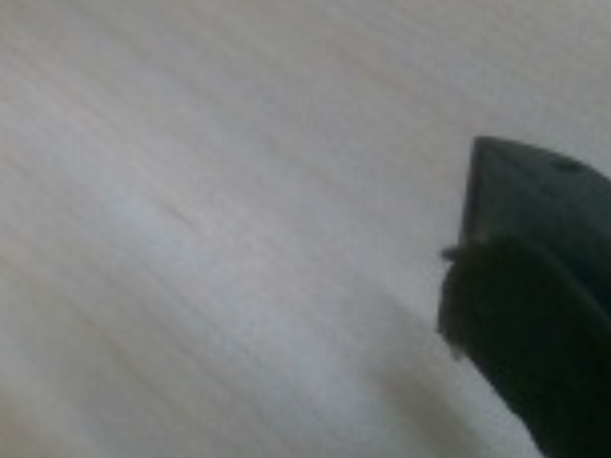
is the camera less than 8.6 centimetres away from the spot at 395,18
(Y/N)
N
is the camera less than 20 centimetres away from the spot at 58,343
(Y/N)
Y
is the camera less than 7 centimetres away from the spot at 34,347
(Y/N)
N
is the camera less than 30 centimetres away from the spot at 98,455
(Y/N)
Y
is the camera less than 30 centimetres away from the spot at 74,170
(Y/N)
Y
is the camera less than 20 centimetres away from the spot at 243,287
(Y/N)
Y
